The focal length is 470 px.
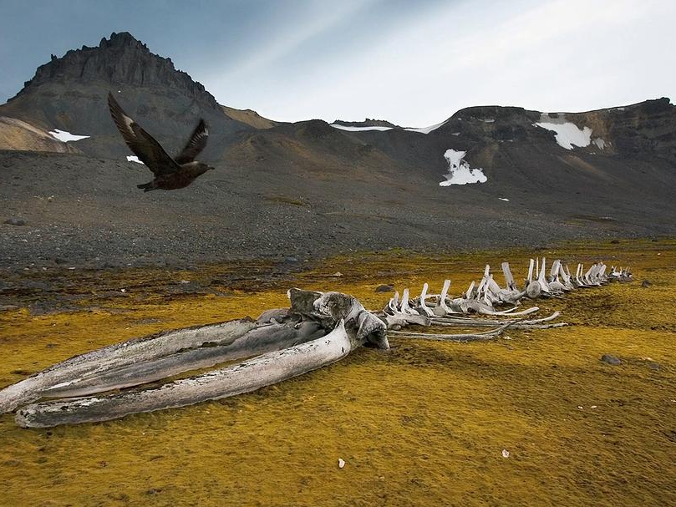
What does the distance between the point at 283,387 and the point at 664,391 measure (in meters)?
3.55

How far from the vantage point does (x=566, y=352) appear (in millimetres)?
5830

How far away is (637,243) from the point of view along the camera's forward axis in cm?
3458

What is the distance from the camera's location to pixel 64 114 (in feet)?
228

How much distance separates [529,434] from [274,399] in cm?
206

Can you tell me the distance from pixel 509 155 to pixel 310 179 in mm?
43065

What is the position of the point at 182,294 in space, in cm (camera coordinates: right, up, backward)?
(-379, -100, -1130)

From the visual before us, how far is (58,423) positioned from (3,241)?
18373 mm

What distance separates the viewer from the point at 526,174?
74.0 m

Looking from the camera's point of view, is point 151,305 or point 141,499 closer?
point 141,499

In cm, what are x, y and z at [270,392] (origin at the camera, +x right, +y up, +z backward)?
(-62, -127, -428)

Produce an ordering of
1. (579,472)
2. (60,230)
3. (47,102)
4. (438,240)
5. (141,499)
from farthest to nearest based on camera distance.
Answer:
(47,102) → (438,240) → (60,230) → (579,472) → (141,499)

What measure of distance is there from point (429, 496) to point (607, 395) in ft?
8.48

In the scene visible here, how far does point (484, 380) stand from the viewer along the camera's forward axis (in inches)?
187

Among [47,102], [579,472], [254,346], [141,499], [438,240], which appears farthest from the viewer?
[47,102]

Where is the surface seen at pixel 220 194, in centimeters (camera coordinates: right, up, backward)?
(-900, 452, -3550)

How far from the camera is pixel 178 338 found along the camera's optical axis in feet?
13.1

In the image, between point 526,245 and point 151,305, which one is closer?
point 151,305

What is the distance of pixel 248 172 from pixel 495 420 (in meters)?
49.6

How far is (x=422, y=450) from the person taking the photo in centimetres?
322

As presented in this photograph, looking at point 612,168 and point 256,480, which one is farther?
point 612,168

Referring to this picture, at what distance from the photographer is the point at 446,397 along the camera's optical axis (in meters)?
4.24

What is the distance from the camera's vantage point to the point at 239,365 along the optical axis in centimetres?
386
